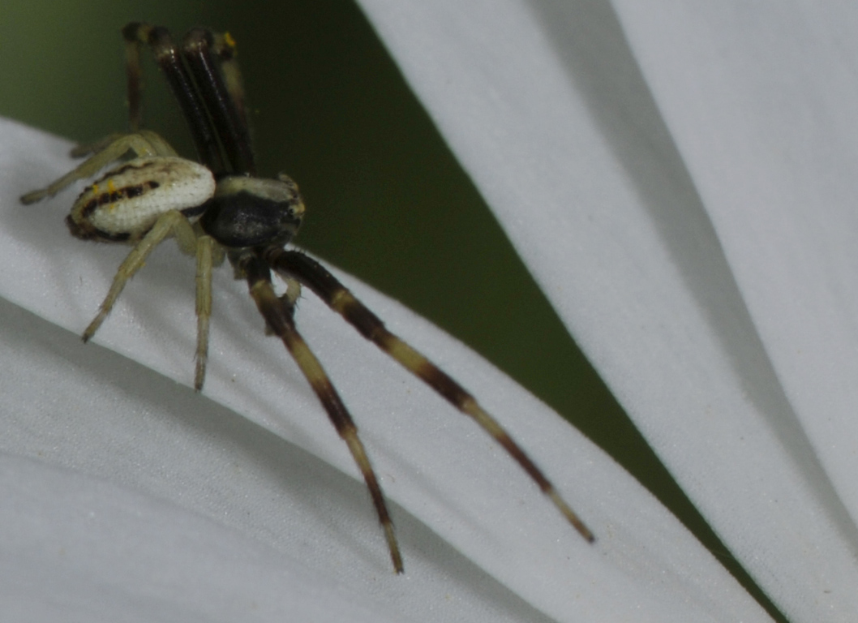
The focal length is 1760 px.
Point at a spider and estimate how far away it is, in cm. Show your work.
Position in the image: (235, 233)
Edge pixels: (123, 31), (591, 542)
Size in pixels = √((591 - 123)² + (542 - 31)²) = 693 px
True size ≈ 1.1 cm
Distance from the camera = focal length × true size / size in pixels = 1760 × 1.1 / 693 = 2.8 cm
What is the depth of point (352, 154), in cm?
3.2
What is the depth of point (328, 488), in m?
0.026
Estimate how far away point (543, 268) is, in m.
0.026
